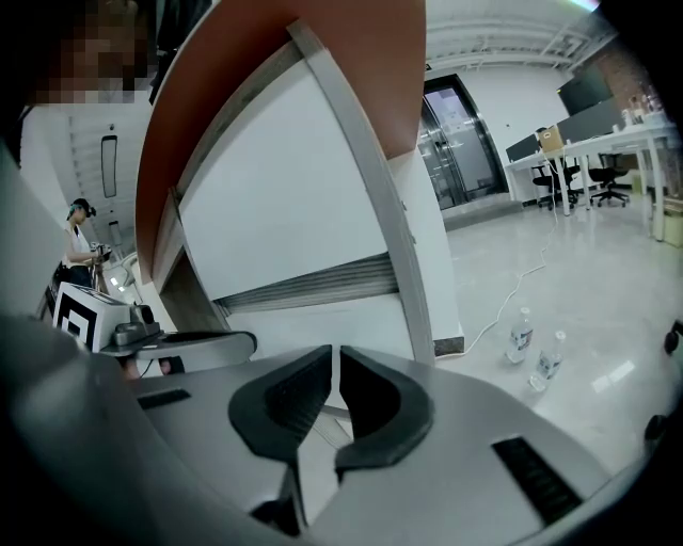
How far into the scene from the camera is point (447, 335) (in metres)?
0.488

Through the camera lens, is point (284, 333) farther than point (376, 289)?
Yes

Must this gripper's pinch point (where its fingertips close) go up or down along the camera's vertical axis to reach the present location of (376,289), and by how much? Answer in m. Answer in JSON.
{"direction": "up", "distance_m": 0.041}

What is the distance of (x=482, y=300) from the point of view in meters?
0.695

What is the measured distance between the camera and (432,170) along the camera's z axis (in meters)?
2.309

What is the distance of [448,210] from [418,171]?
268.4 cm

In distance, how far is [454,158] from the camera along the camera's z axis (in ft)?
6.820

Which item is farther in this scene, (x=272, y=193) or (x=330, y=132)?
(x=272, y=193)

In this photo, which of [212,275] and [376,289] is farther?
[212,275]

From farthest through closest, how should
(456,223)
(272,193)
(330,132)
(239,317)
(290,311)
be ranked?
(456,223) > (239,317) > (290,311) > (272,193) > (330,132)

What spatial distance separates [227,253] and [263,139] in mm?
89

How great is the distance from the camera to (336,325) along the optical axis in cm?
11.7

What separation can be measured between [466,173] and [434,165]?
576 millimetres

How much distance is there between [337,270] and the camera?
0.306 feet

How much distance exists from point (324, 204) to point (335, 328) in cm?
8.9

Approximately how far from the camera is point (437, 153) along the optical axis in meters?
2.162

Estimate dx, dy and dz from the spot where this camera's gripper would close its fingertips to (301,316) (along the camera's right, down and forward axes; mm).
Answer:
(-26, -14, 19)

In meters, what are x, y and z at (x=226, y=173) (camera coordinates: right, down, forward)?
(-0.083, -0.068, 0.091)

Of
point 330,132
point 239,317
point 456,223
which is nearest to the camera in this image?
point 330,132

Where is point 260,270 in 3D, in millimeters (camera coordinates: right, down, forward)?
(-57, 2, 106)

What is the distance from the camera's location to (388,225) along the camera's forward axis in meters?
0.065

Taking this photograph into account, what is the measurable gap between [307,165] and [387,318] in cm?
9.3

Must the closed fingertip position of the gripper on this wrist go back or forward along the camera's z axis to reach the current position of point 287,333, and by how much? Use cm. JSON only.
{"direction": "forward", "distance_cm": 2.5}

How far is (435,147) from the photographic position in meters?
2.134

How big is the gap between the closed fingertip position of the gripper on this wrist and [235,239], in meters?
0.104

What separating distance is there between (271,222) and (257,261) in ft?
0.105

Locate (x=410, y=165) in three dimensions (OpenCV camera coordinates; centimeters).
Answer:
(18.7, -27.8, 37.3)
